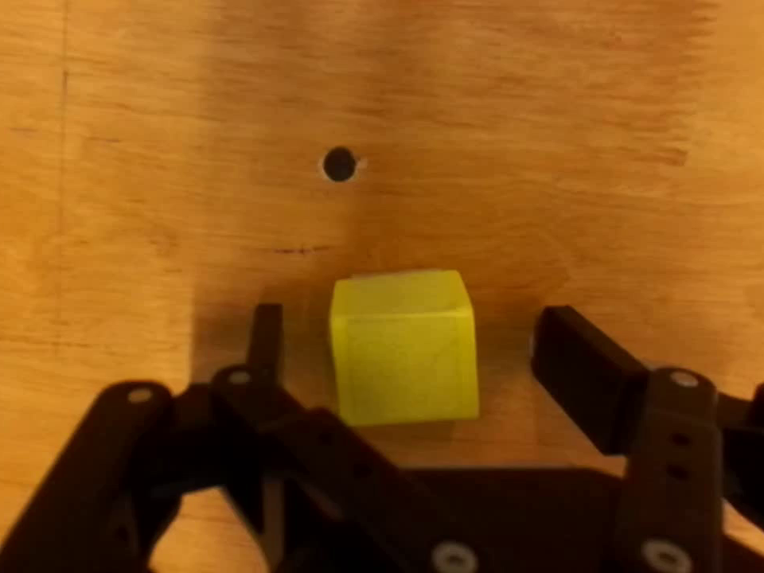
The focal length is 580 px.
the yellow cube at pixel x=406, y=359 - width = 3.6 centimetres
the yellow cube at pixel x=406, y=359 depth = 14.9 centimetres
